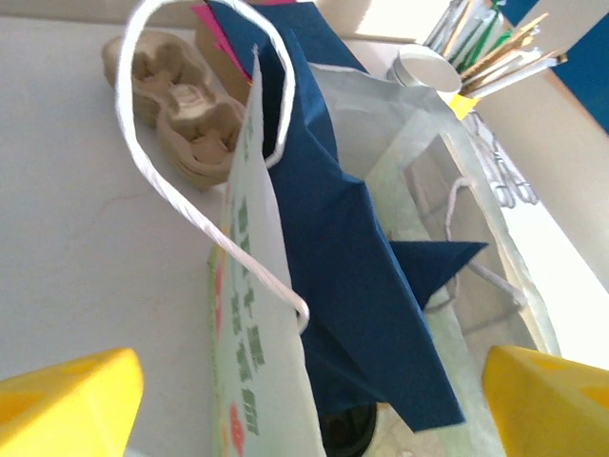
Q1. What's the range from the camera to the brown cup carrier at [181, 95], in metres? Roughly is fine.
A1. About 0.41 metres.

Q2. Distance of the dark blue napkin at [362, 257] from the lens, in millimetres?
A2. About 157 millimetres.

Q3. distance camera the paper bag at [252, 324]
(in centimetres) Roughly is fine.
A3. About 17 centimetres.

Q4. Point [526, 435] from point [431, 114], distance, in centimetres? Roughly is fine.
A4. About 20 centimetres.

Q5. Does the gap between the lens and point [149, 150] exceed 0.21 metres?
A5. Yes.

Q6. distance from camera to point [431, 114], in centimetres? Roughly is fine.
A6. About 23 centimetres.

